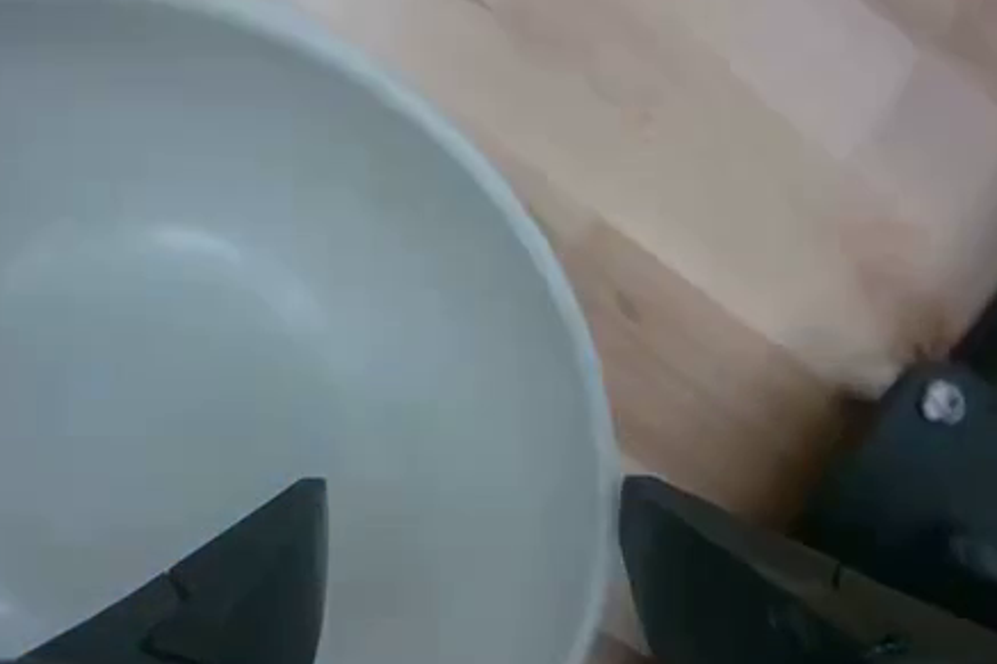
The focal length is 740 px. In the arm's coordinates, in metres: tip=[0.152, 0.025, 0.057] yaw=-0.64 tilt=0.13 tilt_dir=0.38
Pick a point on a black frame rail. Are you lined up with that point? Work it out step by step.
Black frame rail: pixel (984, 487)
Going straight down, the gripper lands at: (429, 382)
Gap right in the image ≈ 0.129 m
Gap up in the image ≈ -0.022 m
Image right, in the arm's axes = (cos(yaw), sin(yaw)) = (cos(-0.64), sin(-0.64)) = (0.802, -0.597)
Image up, in the arm's axes = (-sin(yaw), cos(yaw)) = (0.597, 0.802)
Move = gap right × image right + gap up × image up = 0.129 × (0.802, -0.597) + (-0.022) × (0.597, 0.802) = (0.090, -0.095) m
New position = tip + move = (0.152, 0.025) + (0.090, -0.095) = (0.242, -0.070) m
Distance to move = √(0.090² + (-0.095)²) = 0.131 m
Lined up (within 0.02 m)? 0.131 ≥ 0.02, so no
